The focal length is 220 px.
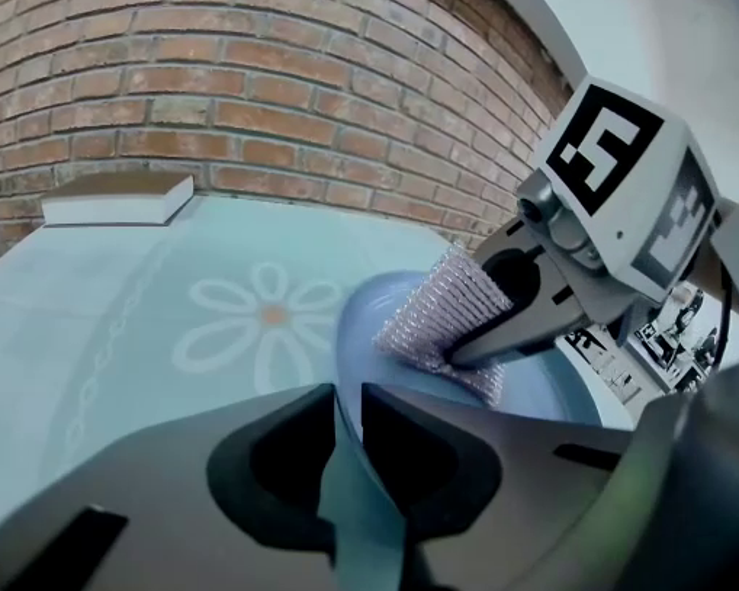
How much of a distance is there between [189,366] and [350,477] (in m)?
0.12

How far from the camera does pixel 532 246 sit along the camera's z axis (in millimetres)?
124

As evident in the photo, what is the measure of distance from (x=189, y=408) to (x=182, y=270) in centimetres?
13.8

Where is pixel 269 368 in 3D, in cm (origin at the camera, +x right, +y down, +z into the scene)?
(-6.4, 4.8, 13.1)

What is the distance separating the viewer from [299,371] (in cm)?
13.8

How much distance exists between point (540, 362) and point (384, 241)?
0.946 ft

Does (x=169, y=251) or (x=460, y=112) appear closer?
(x=169, y=251)

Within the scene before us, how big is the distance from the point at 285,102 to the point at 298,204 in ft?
0.66

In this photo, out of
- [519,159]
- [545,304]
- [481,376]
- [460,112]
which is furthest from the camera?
[519,159]

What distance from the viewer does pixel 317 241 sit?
29.9 centimetres

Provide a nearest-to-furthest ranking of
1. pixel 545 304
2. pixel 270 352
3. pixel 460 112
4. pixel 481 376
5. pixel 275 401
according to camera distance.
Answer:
pixel 275 401 → pixel 545 304 → pixel 270 352 → pixel 481 376 → pixel 460 112

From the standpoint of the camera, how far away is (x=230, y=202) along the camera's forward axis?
0.33 m

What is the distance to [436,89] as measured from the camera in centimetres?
37.0

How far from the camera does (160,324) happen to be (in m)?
0.12

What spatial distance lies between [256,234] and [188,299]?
14.8 cm

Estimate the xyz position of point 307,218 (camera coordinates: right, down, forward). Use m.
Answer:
(-0.110, -0.137, 0.363)

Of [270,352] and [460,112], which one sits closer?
[270,352]

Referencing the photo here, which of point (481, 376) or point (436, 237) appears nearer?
point (481, 376)

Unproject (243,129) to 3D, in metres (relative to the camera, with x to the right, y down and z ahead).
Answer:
(-0.220, -0.294, 0.288)

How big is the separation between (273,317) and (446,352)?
5.36 inches

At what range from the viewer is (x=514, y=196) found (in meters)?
0.69

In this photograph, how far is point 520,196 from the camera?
0.11 m

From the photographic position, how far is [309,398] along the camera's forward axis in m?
0.09
